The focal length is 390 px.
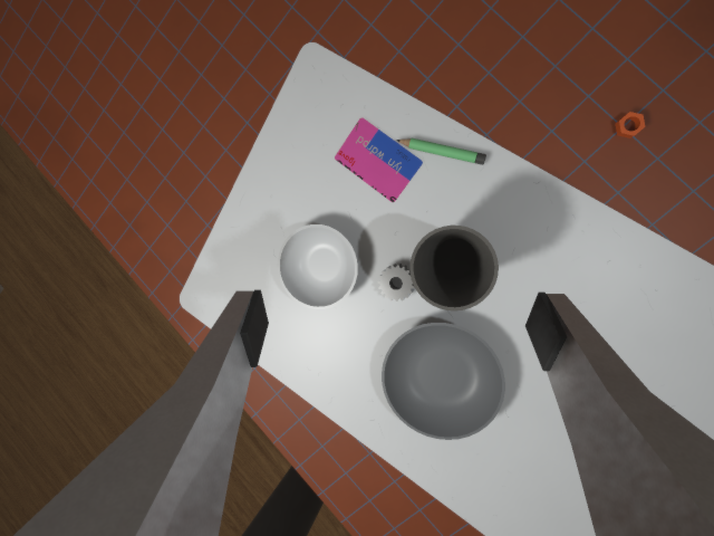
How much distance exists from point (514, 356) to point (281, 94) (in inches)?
15.34

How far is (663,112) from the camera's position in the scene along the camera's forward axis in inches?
14.01

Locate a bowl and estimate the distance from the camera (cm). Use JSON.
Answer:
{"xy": [443, 381], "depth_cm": 43.0}

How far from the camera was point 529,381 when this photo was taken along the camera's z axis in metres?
0.410

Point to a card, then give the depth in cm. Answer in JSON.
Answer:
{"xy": [378, 160], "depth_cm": 42.6}

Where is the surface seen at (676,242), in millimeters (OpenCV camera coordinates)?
(298, -23, 364)

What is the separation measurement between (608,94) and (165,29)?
50.3 centimetres

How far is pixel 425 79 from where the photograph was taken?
407 mm

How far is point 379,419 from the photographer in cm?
45.9

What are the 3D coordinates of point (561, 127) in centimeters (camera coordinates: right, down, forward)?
(19.9, -13.6, 37.9)

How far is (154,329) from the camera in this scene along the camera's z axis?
1593 mm

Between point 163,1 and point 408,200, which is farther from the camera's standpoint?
point 163,1

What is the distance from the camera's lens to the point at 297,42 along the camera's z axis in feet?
1.440

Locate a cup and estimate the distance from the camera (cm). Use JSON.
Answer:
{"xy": [454, 268], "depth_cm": 41.4}

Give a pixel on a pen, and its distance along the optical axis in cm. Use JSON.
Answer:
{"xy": [444, 151], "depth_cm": 39.8}

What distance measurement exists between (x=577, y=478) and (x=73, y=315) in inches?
77.08

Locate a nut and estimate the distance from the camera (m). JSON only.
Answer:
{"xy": [634, 117], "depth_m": 0.356}

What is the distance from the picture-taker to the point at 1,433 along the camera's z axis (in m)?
1.901

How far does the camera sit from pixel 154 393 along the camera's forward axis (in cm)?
162.7

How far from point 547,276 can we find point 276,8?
0.418 meters

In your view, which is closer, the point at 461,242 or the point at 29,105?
the point at 461,242

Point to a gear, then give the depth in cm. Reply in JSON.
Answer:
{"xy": [391, 287], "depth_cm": 42.0}

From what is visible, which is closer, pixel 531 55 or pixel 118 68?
pixel 531 55
